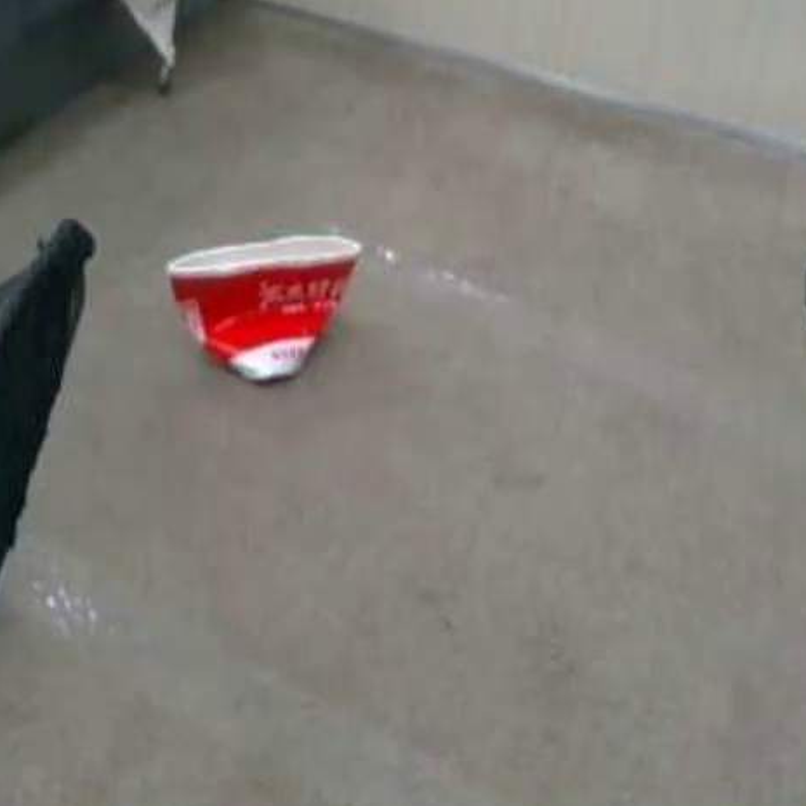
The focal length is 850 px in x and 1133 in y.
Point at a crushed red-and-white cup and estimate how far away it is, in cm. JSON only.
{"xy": [264, 306], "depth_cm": 72.3}
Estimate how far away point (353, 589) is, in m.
0.585
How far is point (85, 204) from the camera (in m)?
0.923
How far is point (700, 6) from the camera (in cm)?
107.7
